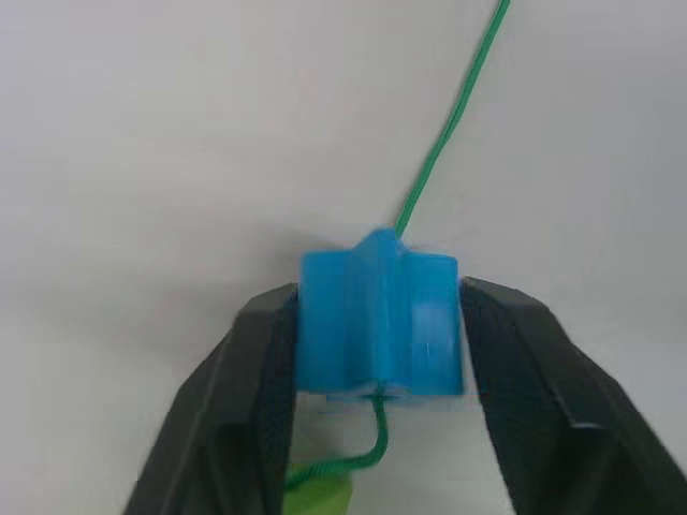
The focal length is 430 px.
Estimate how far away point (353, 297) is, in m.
0.09
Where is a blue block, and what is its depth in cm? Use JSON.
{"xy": [378, 310], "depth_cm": 7.6}
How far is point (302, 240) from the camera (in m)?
0.12
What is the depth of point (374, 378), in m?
0.07
